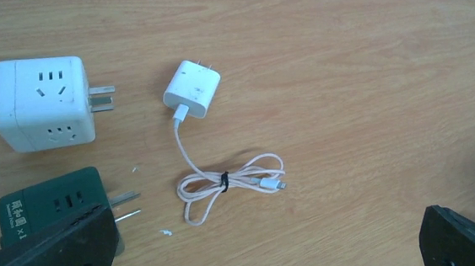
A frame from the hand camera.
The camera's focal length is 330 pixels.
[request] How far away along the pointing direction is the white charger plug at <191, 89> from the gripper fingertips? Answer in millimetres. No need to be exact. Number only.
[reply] 212
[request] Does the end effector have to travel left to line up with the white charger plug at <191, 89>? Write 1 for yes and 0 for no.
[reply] 1
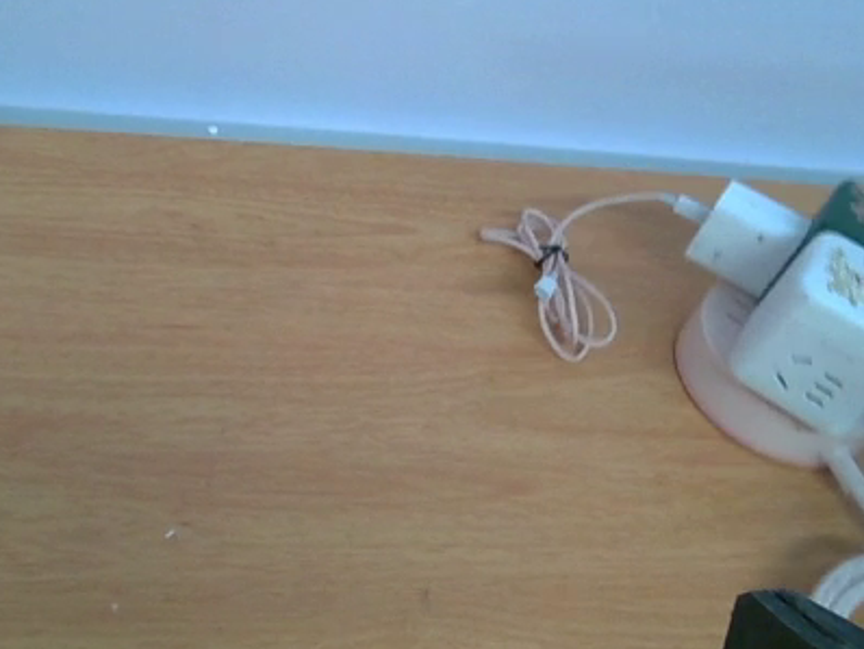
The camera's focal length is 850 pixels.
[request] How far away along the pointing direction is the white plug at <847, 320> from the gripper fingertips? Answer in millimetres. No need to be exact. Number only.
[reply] 234
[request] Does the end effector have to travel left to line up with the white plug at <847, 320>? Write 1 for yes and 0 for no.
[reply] 0
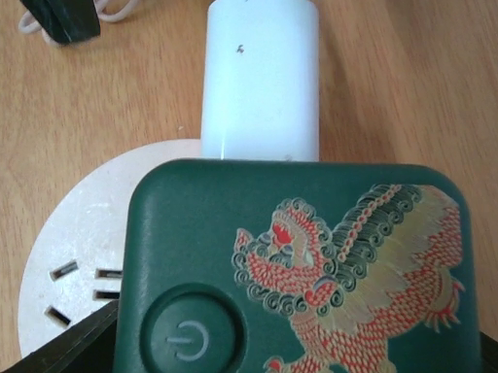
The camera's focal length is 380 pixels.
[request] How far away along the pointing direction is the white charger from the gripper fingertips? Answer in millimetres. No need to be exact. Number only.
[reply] 13
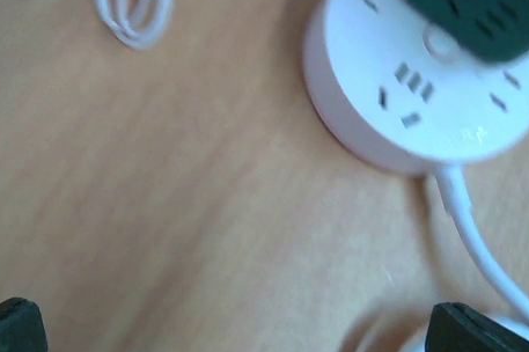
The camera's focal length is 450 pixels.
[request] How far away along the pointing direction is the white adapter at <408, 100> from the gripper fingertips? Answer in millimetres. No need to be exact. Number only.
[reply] 101
